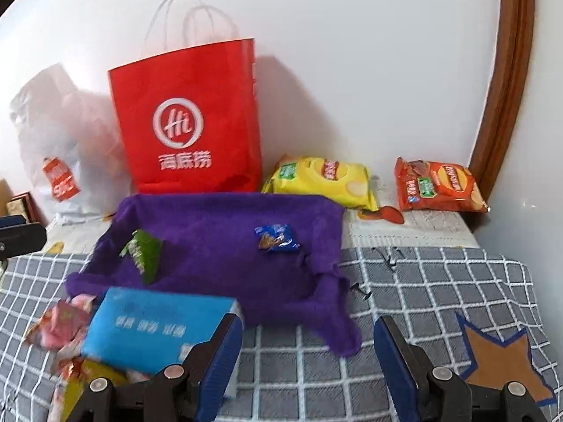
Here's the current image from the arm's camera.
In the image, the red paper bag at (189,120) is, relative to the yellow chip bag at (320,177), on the left.
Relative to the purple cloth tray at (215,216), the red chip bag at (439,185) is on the right in the image.
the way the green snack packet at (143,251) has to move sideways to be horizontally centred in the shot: right.
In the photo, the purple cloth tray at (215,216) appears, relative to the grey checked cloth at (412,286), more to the left.
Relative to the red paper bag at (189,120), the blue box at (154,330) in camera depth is closer.
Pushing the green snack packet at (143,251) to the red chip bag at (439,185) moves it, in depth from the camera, farther
